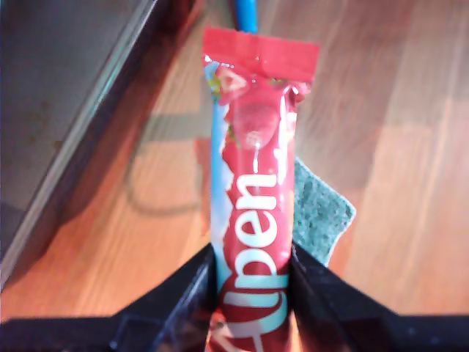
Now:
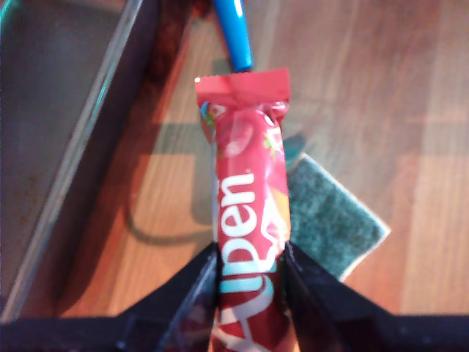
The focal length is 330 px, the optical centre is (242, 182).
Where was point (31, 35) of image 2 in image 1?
out of view
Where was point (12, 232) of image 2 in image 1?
[20, 151]
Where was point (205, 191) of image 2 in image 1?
[203, 135]
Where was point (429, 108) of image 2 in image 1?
[394, 90]
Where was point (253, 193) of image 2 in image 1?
moved
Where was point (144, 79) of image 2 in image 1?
[157, 31]
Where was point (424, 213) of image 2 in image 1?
[379, 173]
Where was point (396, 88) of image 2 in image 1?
[370, 70]
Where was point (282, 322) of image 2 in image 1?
moved
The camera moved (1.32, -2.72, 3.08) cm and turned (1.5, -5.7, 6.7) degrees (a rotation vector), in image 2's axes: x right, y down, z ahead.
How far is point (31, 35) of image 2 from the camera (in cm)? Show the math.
In image 1: out of view, so can't triangulate
Depth by eye ≈ 21.0 cm
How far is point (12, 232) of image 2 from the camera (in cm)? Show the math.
In image 1: (20, 151)
Lens distortion: small
Without the rotation = (20, 151) rotated by (-1.5, 5.7, -6.7) degrees = (64, 184)
Shift in x = 64 − 12 = 52 px
Pixels from centre = 64 − 242 = -178 px
Depth = (focal length × move right − pixels from centre × move ahead) / shift = (330 × 1.32 − (-178) × 3.08) / 52 = (435.6 − (-548.24)) / 52 = 983.84 / 52 = 18.9 cm
